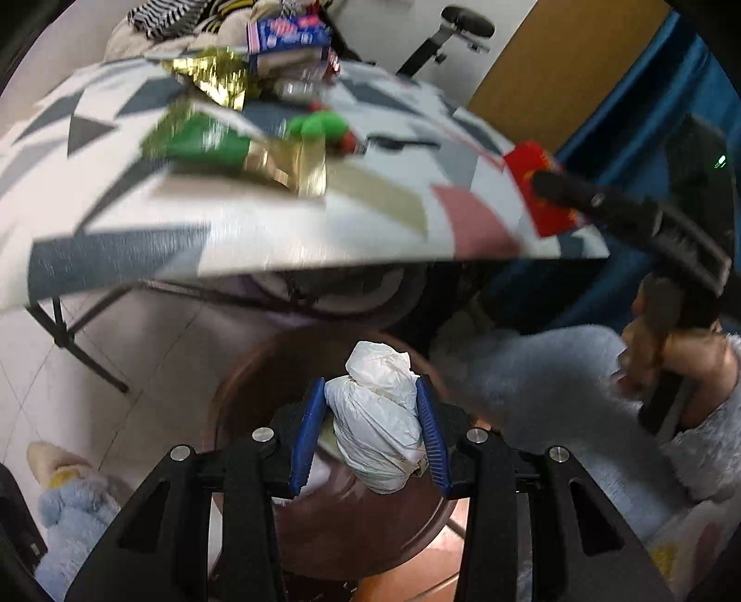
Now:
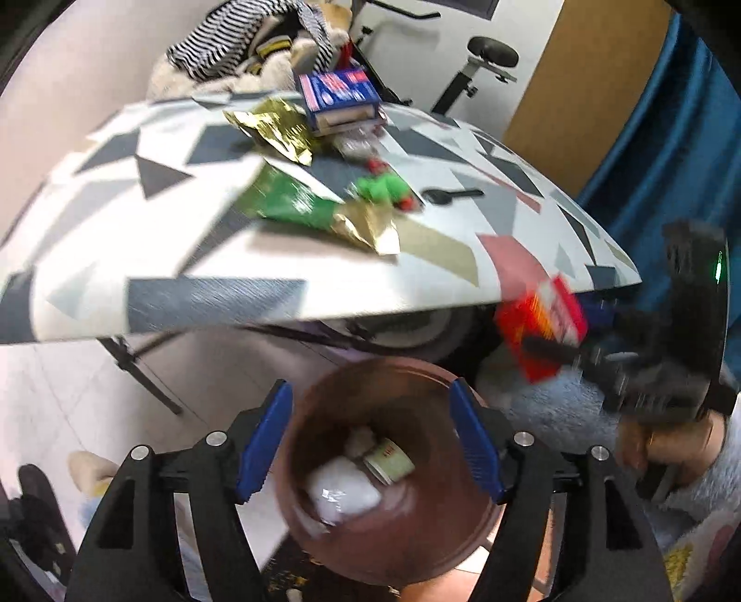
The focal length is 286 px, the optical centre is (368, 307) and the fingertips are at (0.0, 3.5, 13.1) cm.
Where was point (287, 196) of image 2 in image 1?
[197, 129]
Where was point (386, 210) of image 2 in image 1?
[318, 150]
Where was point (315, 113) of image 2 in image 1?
[256, 56]
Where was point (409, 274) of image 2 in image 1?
[338, 221]
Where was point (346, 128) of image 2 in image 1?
[288, 71]
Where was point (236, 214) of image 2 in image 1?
[147, 158]
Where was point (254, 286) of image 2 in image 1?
[153, 237]
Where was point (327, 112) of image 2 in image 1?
[268, 55]
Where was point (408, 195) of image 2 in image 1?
[347, 134]
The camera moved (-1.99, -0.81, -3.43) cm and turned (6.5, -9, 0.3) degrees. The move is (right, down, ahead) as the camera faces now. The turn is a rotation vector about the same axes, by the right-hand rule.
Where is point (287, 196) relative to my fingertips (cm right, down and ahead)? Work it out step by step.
Match in image 1: (197, 129)
Lens distortion: too large to triangulate
Depth by eye ≈ 16.4 cm
Right of the camera ≈ -5.0 cm
Down from the camera ≈ -7.0 cm
From the fingertips = (right, down, depth) - fingertips = (-5.0, -7.0, 16.4) - (0.0, 3.5, 13.1) = (-5.0, -10.5, 3.3) cm
Between the fingers? no
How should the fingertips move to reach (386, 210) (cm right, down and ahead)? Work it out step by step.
Match in image 1: (318, 150)
Lens distortion: too large to triangulate
Depth by eye ≈ 20.7 cm
Right of the camera ≈ 1.4 cm
Down from the camera ≈ -7.3 cm
From the fingertips = (right, down, depth) - fingertips = (1.4, -7.3, 20.7) - (0.0, 3.5, 13.1) = (1.4, -10.8, 7.6) cm
Between the fingers? no
